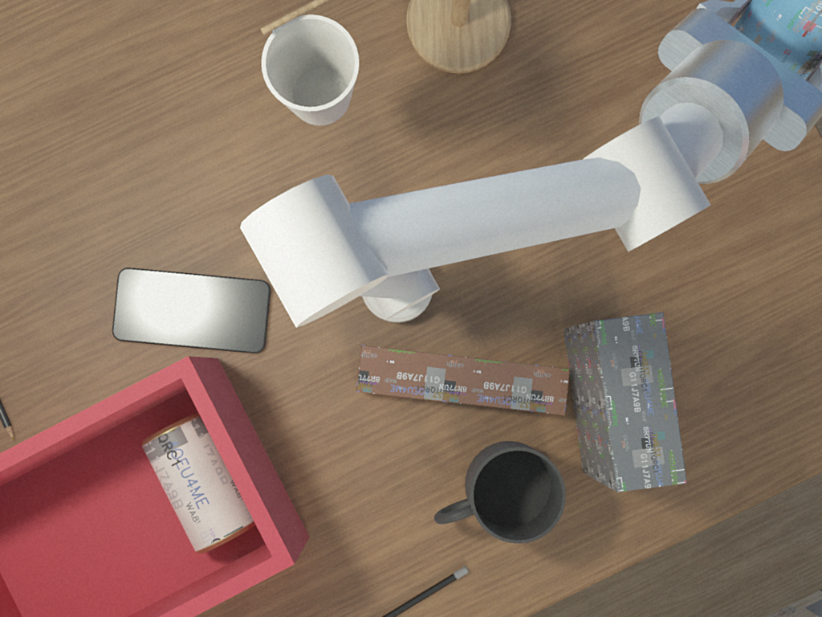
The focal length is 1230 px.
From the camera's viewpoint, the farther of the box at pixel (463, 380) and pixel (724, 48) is the box at pixel (463, 380).
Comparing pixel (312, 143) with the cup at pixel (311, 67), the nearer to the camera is the cup at pixel (311, 67).
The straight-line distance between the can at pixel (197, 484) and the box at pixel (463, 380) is twenty-seven centimetres.
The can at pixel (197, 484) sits one hundred sixteen centimetres from the camera.
